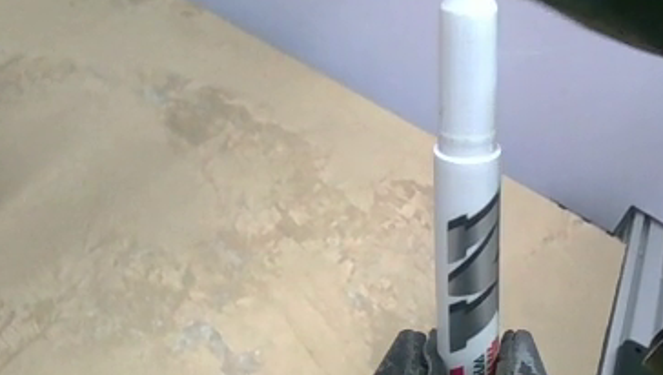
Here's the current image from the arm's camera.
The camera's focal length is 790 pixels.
the surface at x=392, y=366 camera depth = 12 centimetres
real distance the surface at x=385, y=281 to the surface at x=392, y=366 = 52 centimetres
estimated depth of the surface at x=308, y=0 = 83 centimetres
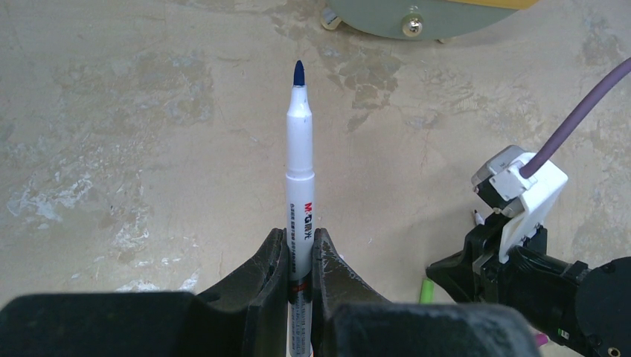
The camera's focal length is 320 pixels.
the surface at x=130, y=42 camera depth = 32 centimetres
real distance the surface at x=601, y=224 to the surface at x=130, y=42 = 62 centimetres
estimated depth of the surface at x=601, y=224 = 43 centimetres
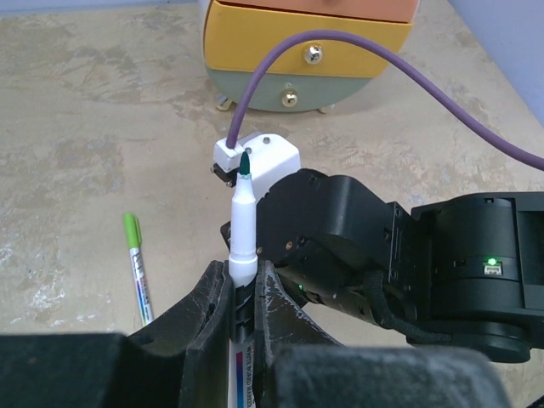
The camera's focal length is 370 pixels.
the surface at x=108, y=130 camera depth = 45 centimetres
real distance the surface at x=314, y=148 to the surface at x=505, y=51 = 50 centimetres
estimated depth of the surface at x=437, y=219 = 21 centimetres
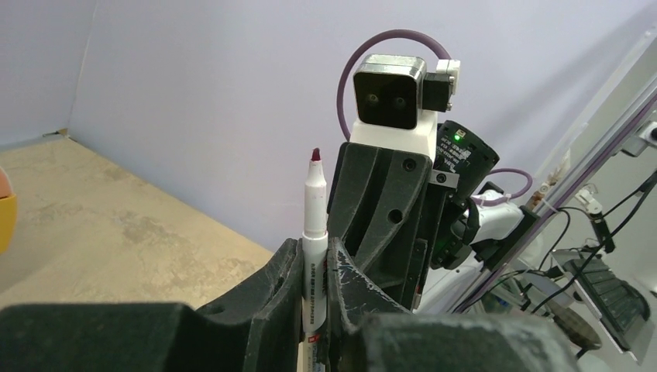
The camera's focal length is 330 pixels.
the surface at x=57, y=194 camera depth = 61 centimetres
real distance the surface at x=57, y=194 to the surface at x=6, y=167 = 10 centimetres
estimated depth of the surface at x=6, y=167 = 60 centimetres
